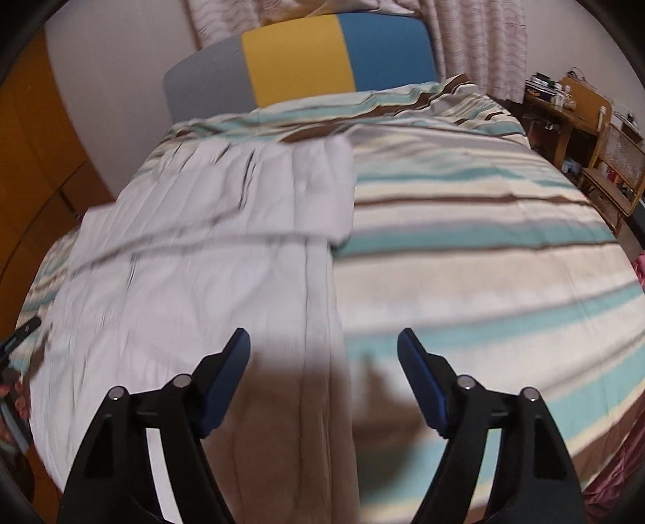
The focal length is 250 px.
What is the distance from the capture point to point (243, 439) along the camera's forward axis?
125 millimetres

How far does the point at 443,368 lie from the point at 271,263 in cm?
17.1

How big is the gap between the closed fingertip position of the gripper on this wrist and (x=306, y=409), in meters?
0.053

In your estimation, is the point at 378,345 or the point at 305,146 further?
the point at 305,146

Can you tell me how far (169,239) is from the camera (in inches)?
10.24

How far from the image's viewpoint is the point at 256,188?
294 millimetres

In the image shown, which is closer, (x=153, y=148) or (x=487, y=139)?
(x=487, y=139)

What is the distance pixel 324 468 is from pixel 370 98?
1.001m

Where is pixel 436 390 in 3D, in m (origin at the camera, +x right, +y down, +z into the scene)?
(0.039, 0.041, 0.071)

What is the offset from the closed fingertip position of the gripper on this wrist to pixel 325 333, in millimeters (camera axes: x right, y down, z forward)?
(2, 9, 47)

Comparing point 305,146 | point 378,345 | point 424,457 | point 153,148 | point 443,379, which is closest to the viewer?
point 443,379

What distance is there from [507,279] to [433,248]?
84 mm

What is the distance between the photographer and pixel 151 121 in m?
0.975

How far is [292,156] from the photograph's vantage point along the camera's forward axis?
309 millimetres

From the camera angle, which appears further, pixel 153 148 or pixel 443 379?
pixel 153 148

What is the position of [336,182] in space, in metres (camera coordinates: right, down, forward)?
(0.016, -0.095, 0.256)

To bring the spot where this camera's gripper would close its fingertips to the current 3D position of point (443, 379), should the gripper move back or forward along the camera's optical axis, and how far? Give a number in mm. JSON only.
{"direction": "back", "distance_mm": 55}

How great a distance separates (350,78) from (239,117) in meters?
0.447

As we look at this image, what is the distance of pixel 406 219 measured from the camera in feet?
0.865

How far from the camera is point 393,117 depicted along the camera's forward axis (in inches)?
26.03

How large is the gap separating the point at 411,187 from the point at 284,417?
29.5cm

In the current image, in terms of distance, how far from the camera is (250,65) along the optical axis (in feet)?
2.193

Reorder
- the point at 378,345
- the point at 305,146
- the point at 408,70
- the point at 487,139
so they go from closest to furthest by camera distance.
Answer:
the point at 378,345 → the point at 305,146 → the point at 487,139 → the point at 408,70

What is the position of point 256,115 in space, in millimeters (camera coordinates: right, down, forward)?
(-238, -567, 754)

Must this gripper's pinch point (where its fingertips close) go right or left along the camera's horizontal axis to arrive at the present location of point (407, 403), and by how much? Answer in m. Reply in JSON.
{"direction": "right", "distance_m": 0.059}

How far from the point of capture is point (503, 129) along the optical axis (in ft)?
1.612

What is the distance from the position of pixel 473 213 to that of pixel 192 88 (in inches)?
41.85
